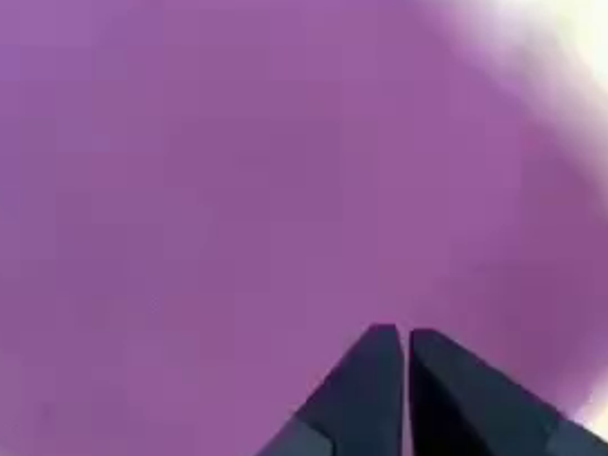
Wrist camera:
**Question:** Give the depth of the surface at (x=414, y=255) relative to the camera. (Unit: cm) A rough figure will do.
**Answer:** 15 cm.

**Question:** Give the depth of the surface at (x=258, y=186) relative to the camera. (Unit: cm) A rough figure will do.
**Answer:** 14 cm.

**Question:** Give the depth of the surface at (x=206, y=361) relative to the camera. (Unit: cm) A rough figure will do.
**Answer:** 14 cm.

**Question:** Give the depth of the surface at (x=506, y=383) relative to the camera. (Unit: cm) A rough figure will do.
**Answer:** 8 cm.

